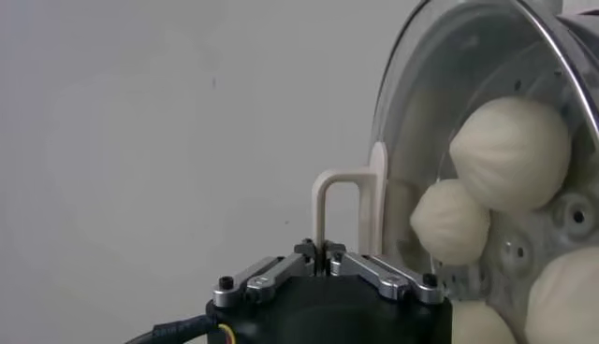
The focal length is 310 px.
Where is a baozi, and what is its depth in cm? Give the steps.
Position in the image: (510, 143)
Edge pixels: (478, 200), (548, 107)
Span in the image = sqrt((548 - 478)^2 + (200 - 107)^2) = 116 px
True span ≈ 7.0 cm
Depth = focal length * true span / span in the image = 310 * 7.0 / 116 = 18.7 cm
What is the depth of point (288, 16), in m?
0.486
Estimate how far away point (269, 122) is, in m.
0.512
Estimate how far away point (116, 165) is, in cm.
52.5
